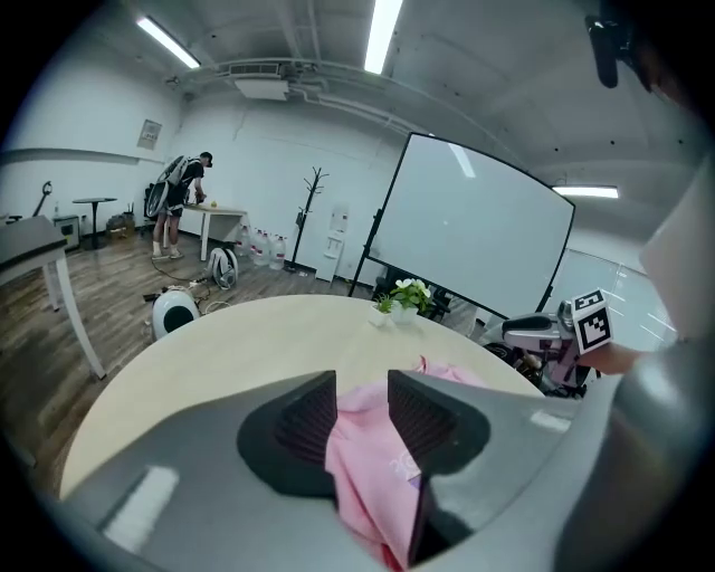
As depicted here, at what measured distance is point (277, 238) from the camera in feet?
8.35

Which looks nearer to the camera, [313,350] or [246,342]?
[246,342]

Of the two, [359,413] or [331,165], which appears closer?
[359,413]

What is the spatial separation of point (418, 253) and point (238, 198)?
3.17m

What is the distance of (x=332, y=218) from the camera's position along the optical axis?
2.60 m

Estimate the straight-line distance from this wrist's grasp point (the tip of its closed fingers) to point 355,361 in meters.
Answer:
0.22

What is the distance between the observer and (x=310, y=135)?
2.20 meters

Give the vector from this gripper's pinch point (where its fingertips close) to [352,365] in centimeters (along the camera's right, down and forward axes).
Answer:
(-2.2, 9.1, 18.7)

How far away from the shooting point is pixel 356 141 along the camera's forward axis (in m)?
2.30

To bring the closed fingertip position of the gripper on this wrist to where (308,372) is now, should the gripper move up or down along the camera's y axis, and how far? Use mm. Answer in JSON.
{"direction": "down", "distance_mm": 83}

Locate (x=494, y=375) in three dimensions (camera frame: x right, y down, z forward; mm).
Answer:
(405, 265, 395)

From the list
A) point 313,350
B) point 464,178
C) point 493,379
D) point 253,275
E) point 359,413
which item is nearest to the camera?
point 359,413

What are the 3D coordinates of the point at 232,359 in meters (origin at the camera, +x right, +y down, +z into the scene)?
(-0.194, 0.109, 0.212)

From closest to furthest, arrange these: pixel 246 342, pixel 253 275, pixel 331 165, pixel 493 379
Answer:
pixel 246 342 < pixel 493 379 < pixel 253 275 < pixel 331 165

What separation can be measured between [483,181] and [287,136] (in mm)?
3087

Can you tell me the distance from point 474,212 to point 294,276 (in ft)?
8.04

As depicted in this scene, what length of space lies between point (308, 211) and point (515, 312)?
9.443 ft

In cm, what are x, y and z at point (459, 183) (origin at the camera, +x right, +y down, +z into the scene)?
(58.3, -61.2, 80.9)

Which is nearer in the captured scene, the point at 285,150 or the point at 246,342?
the point at 246,342

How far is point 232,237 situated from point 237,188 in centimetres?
89.1

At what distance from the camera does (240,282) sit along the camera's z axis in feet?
5.89

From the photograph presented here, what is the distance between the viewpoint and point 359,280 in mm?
3017

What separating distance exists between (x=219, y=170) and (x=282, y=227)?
1.73 metres

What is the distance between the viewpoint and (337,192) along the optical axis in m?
2.52

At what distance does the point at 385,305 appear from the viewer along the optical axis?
46.8 cm

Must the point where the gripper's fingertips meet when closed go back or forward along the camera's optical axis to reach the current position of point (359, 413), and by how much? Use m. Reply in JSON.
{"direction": "forward", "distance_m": 0.080}

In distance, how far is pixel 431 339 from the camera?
0.51 m
